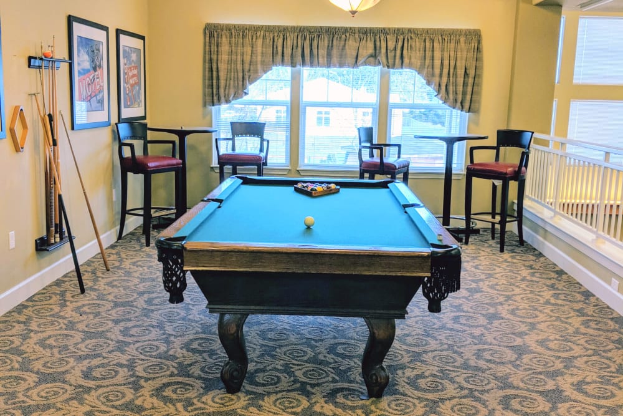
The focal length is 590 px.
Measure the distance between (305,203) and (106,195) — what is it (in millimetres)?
2786

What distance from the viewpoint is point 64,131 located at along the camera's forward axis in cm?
470

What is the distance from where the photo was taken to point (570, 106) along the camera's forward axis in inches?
292

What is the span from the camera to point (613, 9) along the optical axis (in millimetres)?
6406

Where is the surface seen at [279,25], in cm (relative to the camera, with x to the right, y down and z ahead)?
(-35, -199, 641)

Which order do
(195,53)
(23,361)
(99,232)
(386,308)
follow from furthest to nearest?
(195,53) → (99,232) → (23,361) → (386,308)

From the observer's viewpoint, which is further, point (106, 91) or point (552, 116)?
point (552, 116)

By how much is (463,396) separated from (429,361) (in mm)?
407

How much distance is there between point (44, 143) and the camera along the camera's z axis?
4.22 meters

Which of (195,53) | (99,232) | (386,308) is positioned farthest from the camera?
(195,53)

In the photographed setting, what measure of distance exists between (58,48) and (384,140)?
3.59 m

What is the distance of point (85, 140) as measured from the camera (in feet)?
16.5

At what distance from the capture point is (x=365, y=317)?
8.63 feet

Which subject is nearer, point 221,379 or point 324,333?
point 221,379

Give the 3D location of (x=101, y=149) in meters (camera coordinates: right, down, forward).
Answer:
(-1.93, -0.53, 5.40)

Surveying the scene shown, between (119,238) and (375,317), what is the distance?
383 cm

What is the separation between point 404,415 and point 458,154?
4620 millimetres

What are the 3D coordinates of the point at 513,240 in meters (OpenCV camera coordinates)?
(2.09, 0.34, 6.08)

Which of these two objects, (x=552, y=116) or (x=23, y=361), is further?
(x=552, y=116)

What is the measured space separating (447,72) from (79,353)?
15.8ft

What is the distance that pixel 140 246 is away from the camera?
5551 millimetres

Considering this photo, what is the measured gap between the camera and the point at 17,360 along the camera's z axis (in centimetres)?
310

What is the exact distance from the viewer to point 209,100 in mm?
6535
